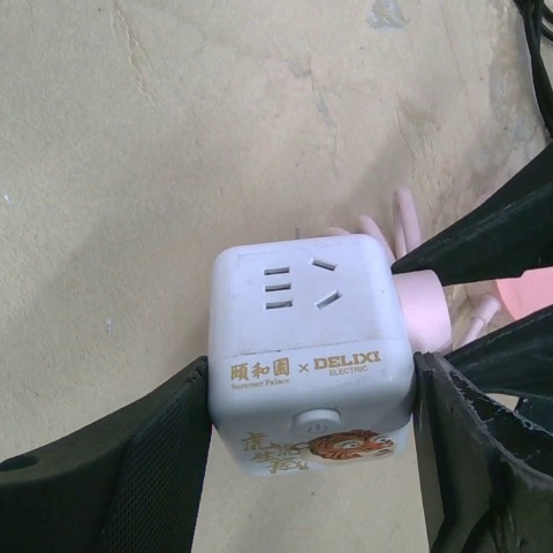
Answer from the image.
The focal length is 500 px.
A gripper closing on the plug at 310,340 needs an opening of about 53 mm.
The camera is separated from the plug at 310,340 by 134 mm.
